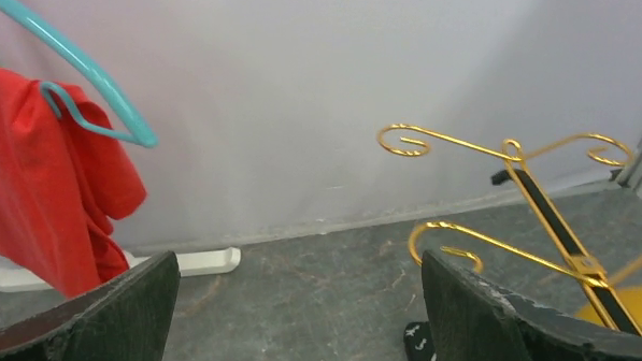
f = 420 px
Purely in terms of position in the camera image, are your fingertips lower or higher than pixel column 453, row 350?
higher
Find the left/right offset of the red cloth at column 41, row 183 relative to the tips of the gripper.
17.8 centimeters to the left
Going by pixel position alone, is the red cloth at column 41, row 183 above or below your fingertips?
above
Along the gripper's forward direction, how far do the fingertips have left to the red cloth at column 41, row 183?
11.5 centimeters
